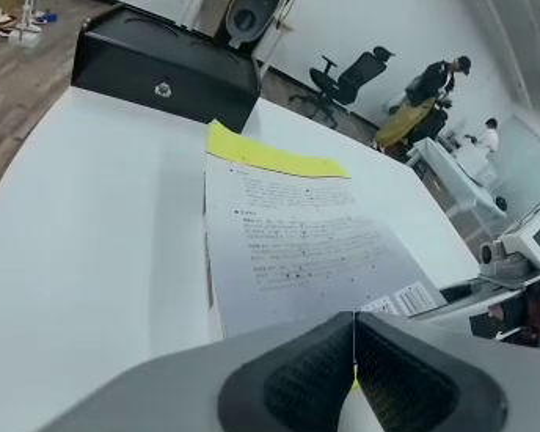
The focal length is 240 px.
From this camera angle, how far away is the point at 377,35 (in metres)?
2.560

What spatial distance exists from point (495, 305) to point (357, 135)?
338.8 centimetres

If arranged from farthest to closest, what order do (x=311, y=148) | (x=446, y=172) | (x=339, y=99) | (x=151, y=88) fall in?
(x=339, y=99) → (x=446, y=172) → (x=311, y=148) → (x=151, y=88)

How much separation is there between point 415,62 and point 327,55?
58.55 inches

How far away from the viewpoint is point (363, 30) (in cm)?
253.3

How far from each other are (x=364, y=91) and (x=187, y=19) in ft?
8.925

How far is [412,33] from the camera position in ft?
8.088

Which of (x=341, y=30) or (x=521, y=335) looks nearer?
(x=521, y=335)

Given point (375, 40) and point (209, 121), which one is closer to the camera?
point (209, 121)

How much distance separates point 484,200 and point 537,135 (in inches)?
160.95

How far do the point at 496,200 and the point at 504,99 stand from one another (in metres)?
3.759

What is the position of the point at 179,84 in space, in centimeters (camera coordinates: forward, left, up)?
(28.3, 12.2, 16.0)

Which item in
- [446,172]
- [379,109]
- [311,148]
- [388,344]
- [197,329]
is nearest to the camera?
[388,344]

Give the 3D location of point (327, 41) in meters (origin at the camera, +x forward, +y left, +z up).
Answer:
(2.697, -0.629, 2.377)

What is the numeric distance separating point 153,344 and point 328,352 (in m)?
0.128

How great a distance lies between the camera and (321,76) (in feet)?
8.106

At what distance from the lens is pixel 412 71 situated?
2.933 meters

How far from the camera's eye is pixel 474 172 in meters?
1.678

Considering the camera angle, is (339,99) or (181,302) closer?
(181,302)

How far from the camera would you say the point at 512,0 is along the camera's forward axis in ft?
4.743

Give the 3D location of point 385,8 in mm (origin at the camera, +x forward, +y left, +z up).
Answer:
(2257, -1338, 2839)

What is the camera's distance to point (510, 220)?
311.7 cm

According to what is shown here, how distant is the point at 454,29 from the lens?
227.5 centimetres
